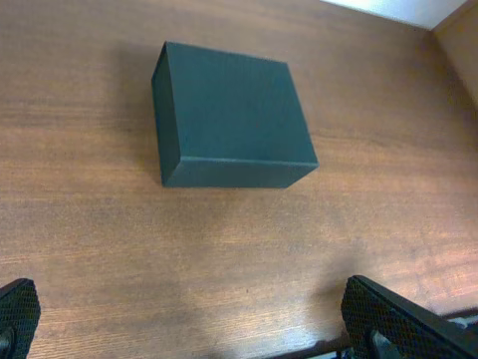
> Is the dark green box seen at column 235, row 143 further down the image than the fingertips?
No.
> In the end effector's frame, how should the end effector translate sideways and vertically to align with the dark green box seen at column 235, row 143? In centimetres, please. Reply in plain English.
Aligning the claw with the dark green box seen at column 235, row 143 in the gripper's own frame takes 5.3 centimetres to the right and 6.5 centimetres down.
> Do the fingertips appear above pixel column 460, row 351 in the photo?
Yes.
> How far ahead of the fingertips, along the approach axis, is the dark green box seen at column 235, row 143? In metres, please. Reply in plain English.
Along where the gripper points, the separation between its tips and the dark green box seen at column 235, row 143 is 0.314 metres.
